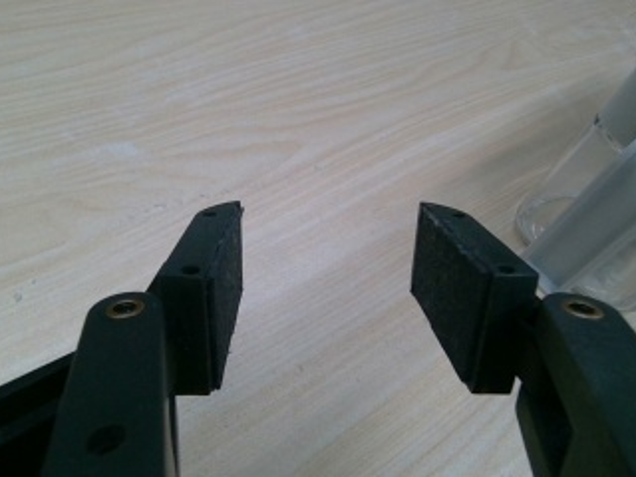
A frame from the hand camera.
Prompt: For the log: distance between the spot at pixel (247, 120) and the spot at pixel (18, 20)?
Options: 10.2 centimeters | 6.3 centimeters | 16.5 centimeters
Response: 16.5 centimeters

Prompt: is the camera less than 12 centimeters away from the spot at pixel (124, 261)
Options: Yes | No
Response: No

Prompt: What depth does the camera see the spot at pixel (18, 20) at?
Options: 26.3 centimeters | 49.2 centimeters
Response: 26.3 centimeters

